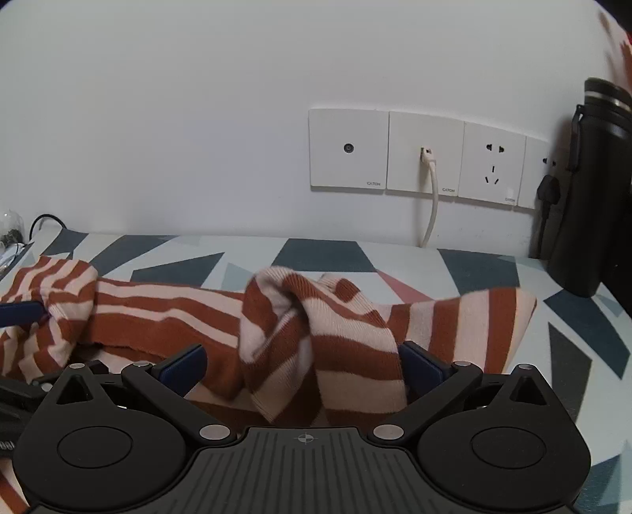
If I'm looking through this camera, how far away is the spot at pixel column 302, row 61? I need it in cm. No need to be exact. 26 centimeters
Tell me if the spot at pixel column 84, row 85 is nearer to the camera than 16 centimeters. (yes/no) No
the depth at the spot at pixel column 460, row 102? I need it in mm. 248 millimeters
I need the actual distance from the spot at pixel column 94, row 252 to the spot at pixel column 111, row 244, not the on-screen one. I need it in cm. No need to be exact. 3 centimeters
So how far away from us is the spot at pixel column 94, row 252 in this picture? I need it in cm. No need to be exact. 36 centimeters
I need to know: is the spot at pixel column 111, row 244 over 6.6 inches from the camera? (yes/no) Yes
